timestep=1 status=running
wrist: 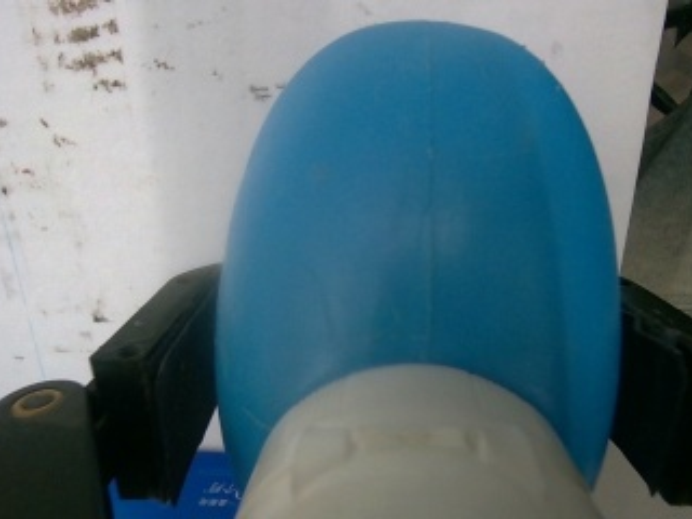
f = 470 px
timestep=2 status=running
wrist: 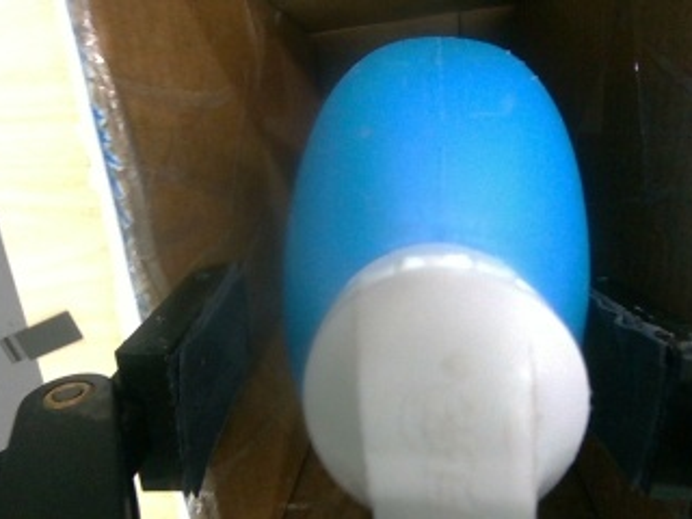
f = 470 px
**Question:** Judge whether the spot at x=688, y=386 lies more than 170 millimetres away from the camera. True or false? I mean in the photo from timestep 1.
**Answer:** false

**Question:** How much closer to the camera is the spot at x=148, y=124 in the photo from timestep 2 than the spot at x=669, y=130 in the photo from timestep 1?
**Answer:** 255 millimetres

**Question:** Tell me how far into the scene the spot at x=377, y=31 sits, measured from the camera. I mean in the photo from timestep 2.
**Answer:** roughly 218 millimetres

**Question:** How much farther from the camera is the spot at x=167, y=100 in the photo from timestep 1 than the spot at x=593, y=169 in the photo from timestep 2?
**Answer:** 88 millimetres

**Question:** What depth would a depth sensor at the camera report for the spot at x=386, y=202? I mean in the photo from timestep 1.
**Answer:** roughly 70 millimetres

